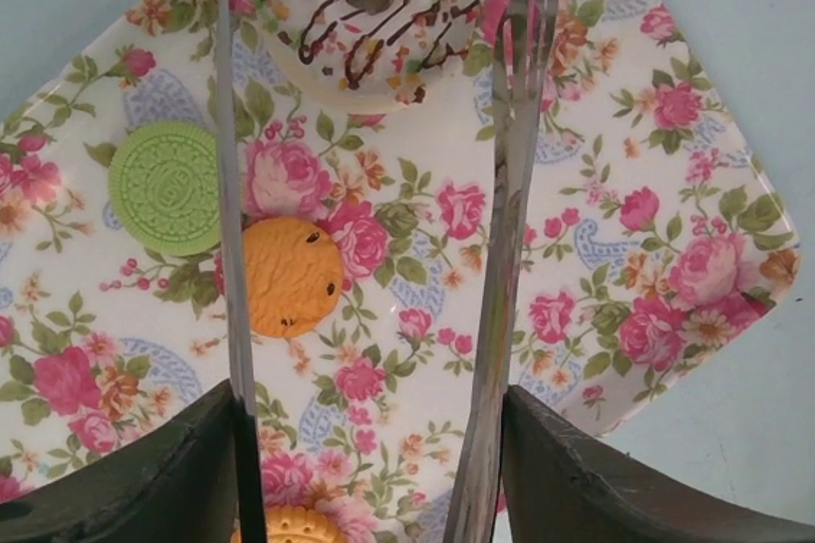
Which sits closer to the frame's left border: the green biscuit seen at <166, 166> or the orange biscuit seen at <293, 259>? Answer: The green biscuit
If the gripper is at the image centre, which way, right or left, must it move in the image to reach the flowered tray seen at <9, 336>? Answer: Left
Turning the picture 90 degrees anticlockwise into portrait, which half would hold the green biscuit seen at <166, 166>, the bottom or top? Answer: Bottom
